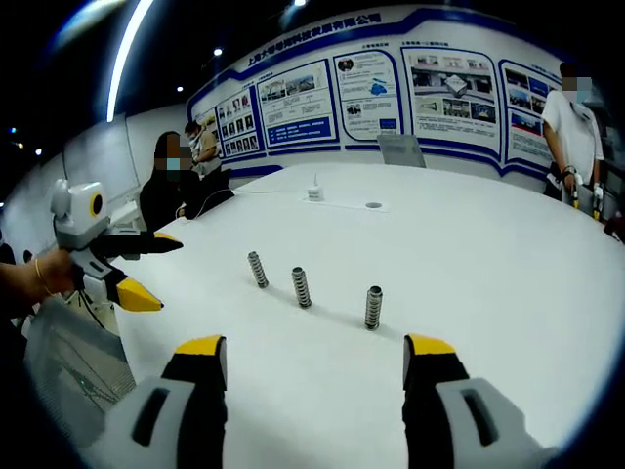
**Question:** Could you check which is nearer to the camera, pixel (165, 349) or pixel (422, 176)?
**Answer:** Pixel (165, 349)

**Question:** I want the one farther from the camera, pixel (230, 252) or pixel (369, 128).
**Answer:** Pixel (369, 128)

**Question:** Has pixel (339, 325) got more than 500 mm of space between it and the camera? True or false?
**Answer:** False

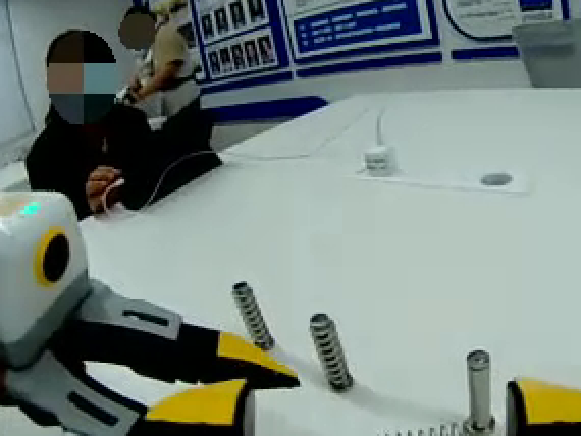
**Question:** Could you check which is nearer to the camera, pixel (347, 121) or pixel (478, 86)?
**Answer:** Pixel (347, 121)

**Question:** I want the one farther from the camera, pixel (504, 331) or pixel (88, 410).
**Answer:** Pixel (504, 331)

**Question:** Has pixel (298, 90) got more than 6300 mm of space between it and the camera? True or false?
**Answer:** False

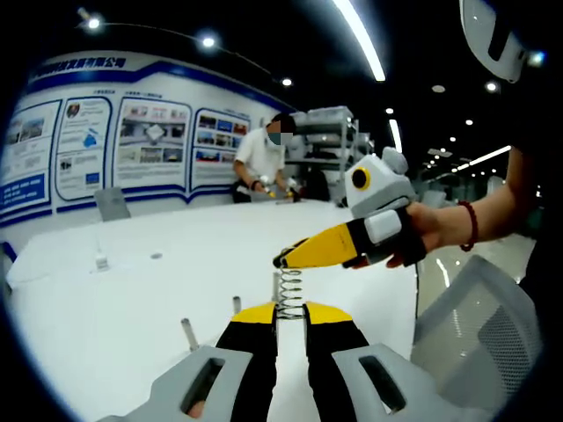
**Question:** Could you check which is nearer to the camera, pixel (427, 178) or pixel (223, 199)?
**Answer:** Pixel (223, 199)

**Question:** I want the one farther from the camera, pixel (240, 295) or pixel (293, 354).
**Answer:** Pixel (240, 295)

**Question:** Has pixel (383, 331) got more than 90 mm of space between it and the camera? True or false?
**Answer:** True

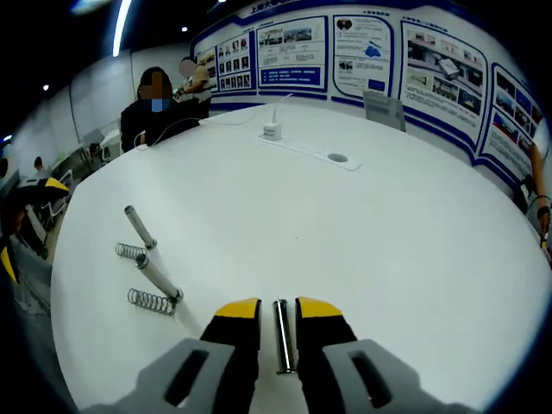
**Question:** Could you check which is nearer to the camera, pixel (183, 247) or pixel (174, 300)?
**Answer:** Pixel (174, 300)

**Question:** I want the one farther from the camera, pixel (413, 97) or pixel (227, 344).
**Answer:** Pixel (413, 97)

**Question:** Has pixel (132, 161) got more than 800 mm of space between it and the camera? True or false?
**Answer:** False

